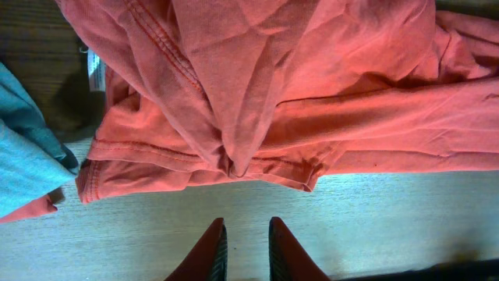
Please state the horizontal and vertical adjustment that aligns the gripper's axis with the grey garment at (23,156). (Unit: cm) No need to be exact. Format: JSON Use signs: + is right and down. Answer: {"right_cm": -13, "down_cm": 0}
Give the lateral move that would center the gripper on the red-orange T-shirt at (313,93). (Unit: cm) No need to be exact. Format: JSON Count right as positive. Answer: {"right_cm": 5}
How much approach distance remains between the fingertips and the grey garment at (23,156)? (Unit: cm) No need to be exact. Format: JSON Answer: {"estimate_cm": 5}
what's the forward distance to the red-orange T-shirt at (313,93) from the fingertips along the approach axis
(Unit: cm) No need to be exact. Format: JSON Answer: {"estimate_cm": 12}
